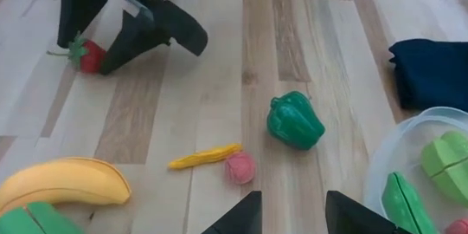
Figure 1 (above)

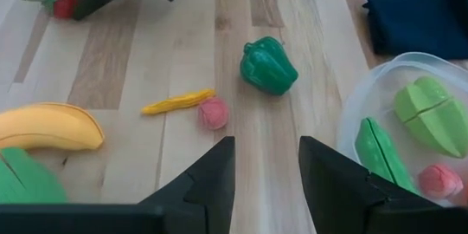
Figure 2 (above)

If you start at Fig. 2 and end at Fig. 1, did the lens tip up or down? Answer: Up
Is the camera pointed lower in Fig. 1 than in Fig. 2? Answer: No
